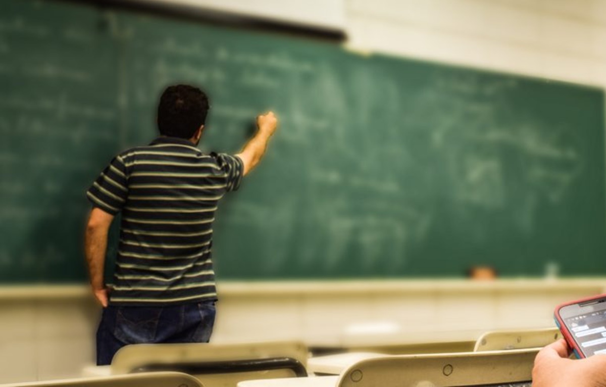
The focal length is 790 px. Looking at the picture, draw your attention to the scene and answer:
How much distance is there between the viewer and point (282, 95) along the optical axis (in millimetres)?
3734

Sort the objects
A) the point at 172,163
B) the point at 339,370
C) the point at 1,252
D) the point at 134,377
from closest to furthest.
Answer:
the point at 134,377 < the point at 339,370 < the point at 172,163 < the point at 1,252

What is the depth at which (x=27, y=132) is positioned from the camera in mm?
3045

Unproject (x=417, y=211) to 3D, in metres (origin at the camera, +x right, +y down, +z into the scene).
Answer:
(0.60, 0.10, 4.14)

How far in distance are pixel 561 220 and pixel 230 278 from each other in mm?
2159

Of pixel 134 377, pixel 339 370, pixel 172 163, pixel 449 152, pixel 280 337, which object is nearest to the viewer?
pixel 134 377

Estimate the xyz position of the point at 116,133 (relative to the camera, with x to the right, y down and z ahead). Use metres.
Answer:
(-0.76, -0.25, 3.22)

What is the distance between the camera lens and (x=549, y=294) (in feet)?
14.9

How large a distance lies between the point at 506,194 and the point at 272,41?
164 centimetres

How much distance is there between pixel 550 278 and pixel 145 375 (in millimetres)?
3871

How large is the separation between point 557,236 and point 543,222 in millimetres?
137

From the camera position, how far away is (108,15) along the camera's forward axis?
10.5 ft

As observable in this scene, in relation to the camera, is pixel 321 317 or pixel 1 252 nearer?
pixel 1 252

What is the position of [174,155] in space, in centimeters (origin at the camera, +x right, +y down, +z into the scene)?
(-39, -11, 239)

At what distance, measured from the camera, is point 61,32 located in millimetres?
3125

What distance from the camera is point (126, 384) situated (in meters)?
1.04

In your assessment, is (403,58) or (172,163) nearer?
(172,163)

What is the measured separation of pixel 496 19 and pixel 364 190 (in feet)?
4.46

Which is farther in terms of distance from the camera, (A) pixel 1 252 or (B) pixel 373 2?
(B) pixel 373 2

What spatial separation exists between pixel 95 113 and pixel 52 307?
2.59ft

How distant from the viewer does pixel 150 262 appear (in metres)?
2.38

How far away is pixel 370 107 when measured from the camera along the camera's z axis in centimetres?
402

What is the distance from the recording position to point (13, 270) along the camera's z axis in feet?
9.84
